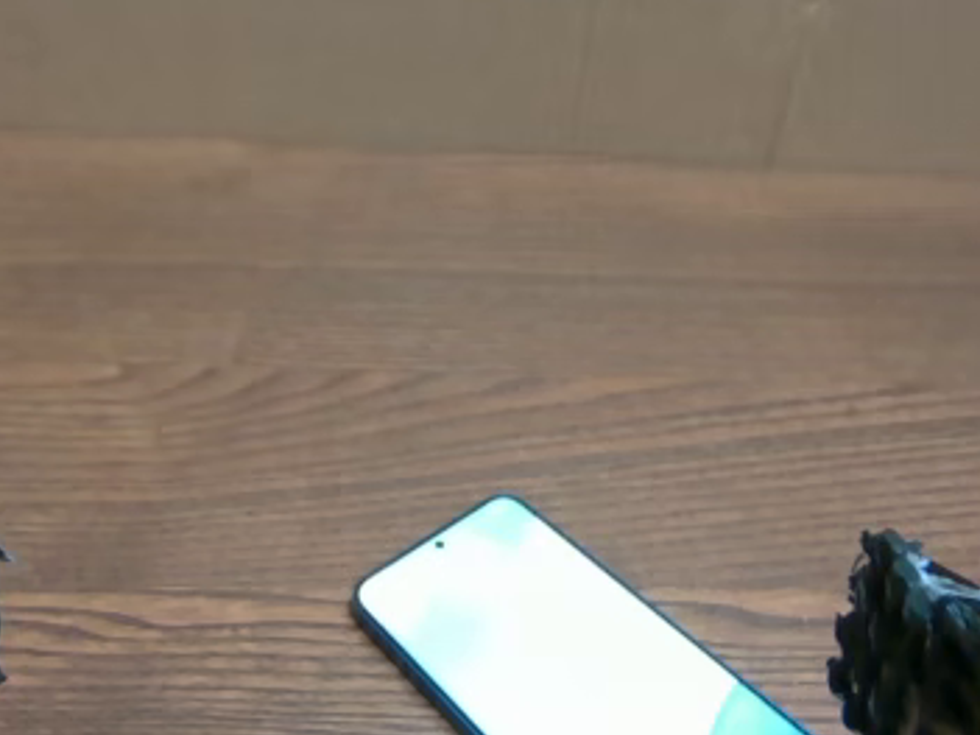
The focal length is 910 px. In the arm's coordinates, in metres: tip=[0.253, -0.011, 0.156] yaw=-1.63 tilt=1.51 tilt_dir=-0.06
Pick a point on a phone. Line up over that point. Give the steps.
Phone: pixel (562, 672)
Going straight down, the gripper lands: below the image
Offset right in the image ≈ 0.056 m
Offset up in the image ≈ 0.110 m
Image right, in the arm's axes = (cos(yaw), sin(yaw)) = (cos(-1.63), sin(-1.63)) = (-0.059, -0.998)
Image up, in the arm's axes = (-sin(yaw), cos(yaw)) = (0.998, -0.059)
Move = offset right × image right + offset up × image up = 0.056 × (-0.059, -0.998) + 0.110 × (0.998, -0.059) = (0.106, -0.062) m
Goal = tip + move = (0.253, -0.011) + (0.106, -0.062) = (0.359, -0.073) m
Length of the move = √(0.106² + (-0.062)²) = 0.123 m
Already lined up (within 0.02 m)? 0.123 ≥ 0.02, so no
